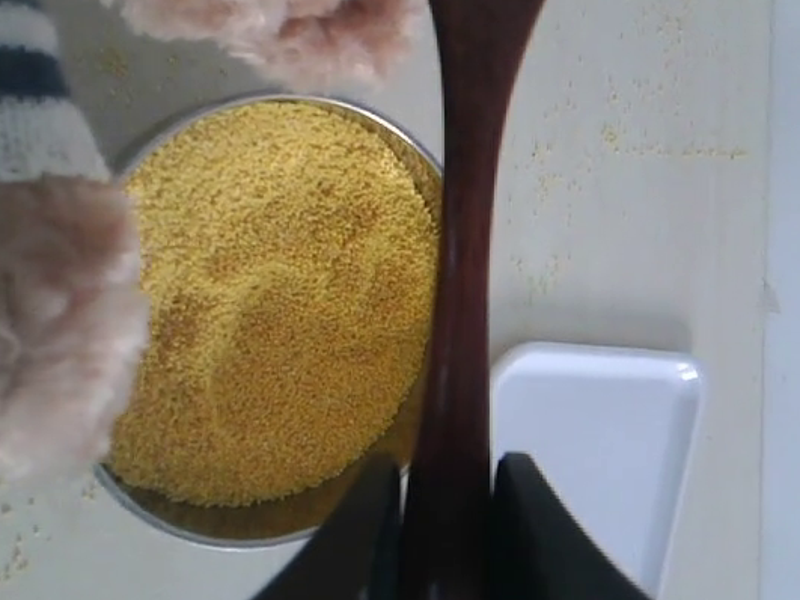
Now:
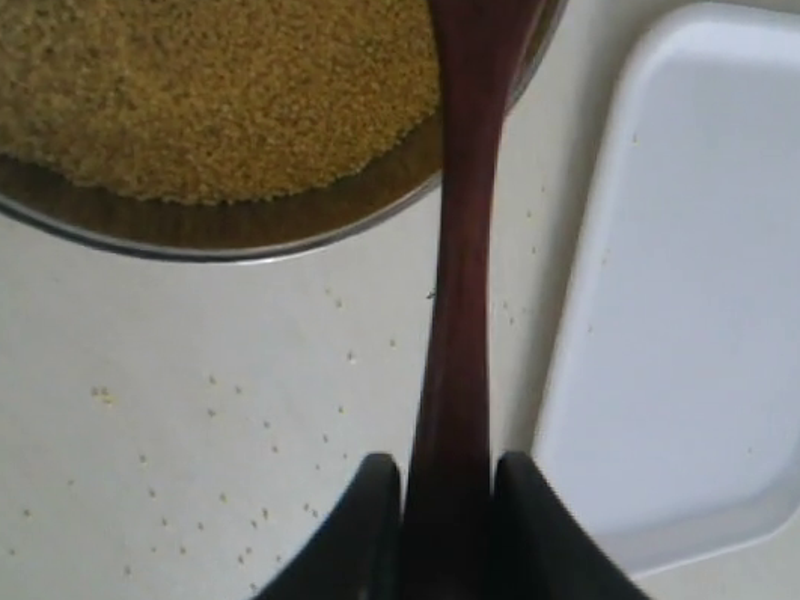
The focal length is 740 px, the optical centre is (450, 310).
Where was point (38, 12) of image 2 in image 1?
[172, 399]
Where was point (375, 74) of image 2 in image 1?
[352, 414]
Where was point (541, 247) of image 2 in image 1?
hidden
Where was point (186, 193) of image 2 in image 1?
[233, 500]
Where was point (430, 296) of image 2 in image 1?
hidden
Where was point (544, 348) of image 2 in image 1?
hidden
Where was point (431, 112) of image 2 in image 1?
[383, 433]
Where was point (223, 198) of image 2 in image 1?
[255, 500]
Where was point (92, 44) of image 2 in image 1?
[199, 415]
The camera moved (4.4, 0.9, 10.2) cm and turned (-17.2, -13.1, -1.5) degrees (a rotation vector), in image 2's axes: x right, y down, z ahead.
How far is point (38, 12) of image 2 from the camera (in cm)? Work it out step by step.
In image 1: (172, 399)
Lens distortion: small
With the camera's turn undone = (172, 399) rotated by (17.2, 13.1, 1.5) degrees = (353, 170)
Parallax in x = 353 − 38 = 315 px
Pixels from centre = 353 − 450 = -97 px
Depth = (focal length × move right − pixels from centre × move ahead) ÷ parallax = (740 × 4.4 − (-97) × 10.2) ÷ 315 = (3256 − (-989.4)) ÷ 315 = 4245.4 ÷ 315 = 13.5 cm
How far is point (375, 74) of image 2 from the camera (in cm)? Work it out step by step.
In image 1: (352, 414)
Lens distortion: small
With the camera's turn undone = (352, 414) rotated by (17.2, 13.1, 1.5) degrees = (523, 189)
Parallax in x = 523 − 375 = 148 px
Pixels from centre = 523 − 450 = 73 px
Depth = (focal length × move right − pixels from centre × move ahead) ÷ parallax = (740 × 4.4 − 73 × 10.2) ÷ 148 = (3256 − 744.6) ÷ 148 = 2511.4 ÷ 148 = 17.0 cm
